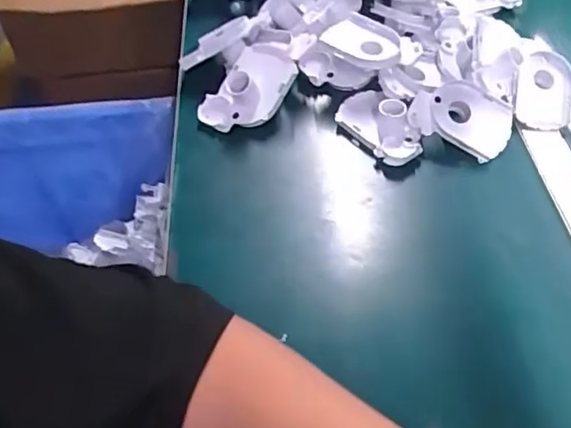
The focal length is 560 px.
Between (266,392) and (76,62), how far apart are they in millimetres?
1294

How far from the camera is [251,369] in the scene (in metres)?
0.315

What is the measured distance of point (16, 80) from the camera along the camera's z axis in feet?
5.078

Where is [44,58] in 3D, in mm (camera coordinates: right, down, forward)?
(-555, -366, 1435)

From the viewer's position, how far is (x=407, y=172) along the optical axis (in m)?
0.524

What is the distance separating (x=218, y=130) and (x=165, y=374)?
0.304 metres

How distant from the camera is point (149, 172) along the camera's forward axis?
2.833 feet

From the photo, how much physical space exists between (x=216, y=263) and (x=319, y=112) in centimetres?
21.4

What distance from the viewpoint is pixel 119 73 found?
1.420 m

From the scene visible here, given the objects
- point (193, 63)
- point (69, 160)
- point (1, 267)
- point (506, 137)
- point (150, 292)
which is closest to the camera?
point (1, 267)

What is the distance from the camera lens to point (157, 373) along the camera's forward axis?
311 millimetres

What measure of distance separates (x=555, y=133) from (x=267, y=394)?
0.425 meters

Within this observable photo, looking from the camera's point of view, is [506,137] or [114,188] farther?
[114,188]

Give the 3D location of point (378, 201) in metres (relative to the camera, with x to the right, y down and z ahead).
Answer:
(0.087, -0.012, 0.507)

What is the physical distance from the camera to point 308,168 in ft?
1.753

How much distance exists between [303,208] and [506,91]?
24.9cm

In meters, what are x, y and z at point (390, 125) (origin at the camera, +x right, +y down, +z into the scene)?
(0.105, -0.087, 0.544)

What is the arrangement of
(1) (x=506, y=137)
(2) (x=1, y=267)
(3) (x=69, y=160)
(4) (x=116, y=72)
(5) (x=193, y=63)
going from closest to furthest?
1. (2) (x=1, y=267)
2. (1) (x=506, y=137)
3. (5) (x=193, y=63)
4. (3) (x=69, y=160)
5. (4) (x=116, y=72)

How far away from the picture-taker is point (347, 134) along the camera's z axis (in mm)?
560

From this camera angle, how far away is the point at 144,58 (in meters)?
1.382

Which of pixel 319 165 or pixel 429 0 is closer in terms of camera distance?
pixel 319 165

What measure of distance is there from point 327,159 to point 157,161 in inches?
14.95

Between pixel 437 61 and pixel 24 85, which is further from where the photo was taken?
pixel 24 85
